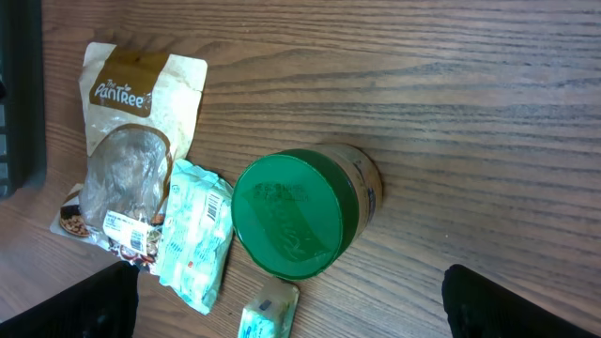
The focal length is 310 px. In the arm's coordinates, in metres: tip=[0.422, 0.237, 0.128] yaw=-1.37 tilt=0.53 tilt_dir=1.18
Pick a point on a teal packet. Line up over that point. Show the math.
Teal packet: at (197, 228)
Going straight down, the gripper lands at: (350, 225)
Offset right in the image ≈ -0.159 m
Offset up in the image ≈ -0.047 m
Image right, in the arm's axes = (cos(yaw), sin(yaw)) = (cos(-1.37), sin(-1.37)) = (0.199, -0.980)
Image up, in the arm's axes = (-sin(yaw), cos(yaw)) = (0.980, 0.199)
Move = offset right × image right + offset up × image up = -0.159 × (0.199, -0.980) + (-0.047) × (0.980, 0.199) = (-0.078, 0.146) m
Target = tip + move = (0.422, 0.237) + (-0.078, 0.146) = (0.344, 0.383) m
Distance to move = √((-0.078)² + 0.146²) = 0.166 m
Lined up before moving (within 0.02 m)? 0.166 ≥ 0.02, so no
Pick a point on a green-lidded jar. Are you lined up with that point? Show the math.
Green-lidded jar: at (307, 197)
Going straight down, the gripper lands at: (350, 225)
Offset right in the image ≈ -0.020 m
Offset up in the image ≈ 0.012 m
Image right, in the arm's axes = (cos(yaw), sin(yaw)) = (cos(-1.37), sin(-1.37)) = (0.199, -0.980)
Image up, in the arm's axes = (-sin(yaw), cos(yaw)) = (0.980, 0.199)
Move = offset right × image right + offset up × image up = -0.020 × (0.199, -0.980) + 0.012 × (0.980, 0.199) = (0.008, 0.022) m
Target = tip + move = (0.422, 0.237) + (0.008, 0.022) = (0.430, 0.259) m
Distance to move = √(0.008² + 0.022²) = 0.023 m
Lined up (within 0.02 m)? 0.023 ≥ 0.02, so no
